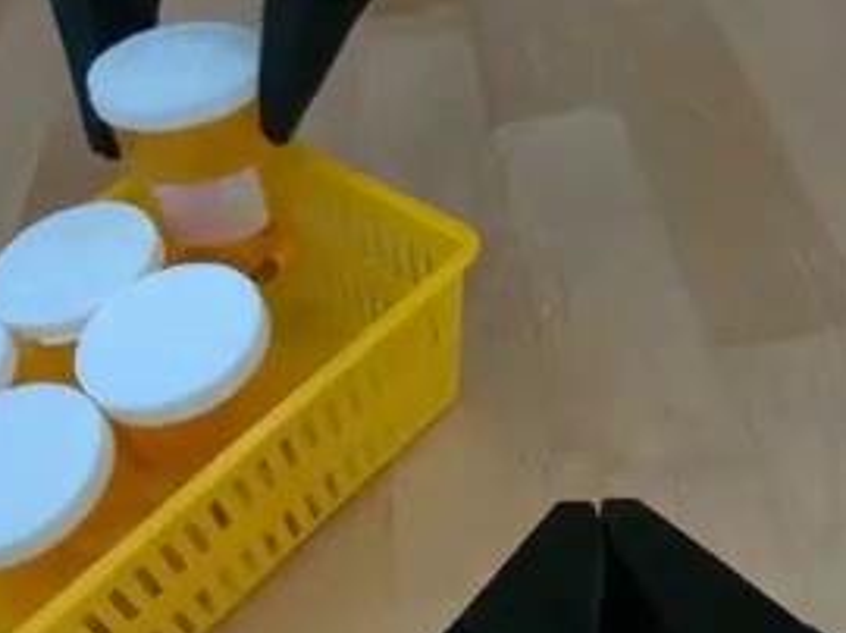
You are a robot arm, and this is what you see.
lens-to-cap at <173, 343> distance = 0.22 meters.
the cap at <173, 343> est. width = 0.04 meters.
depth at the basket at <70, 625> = 0.20 meters.
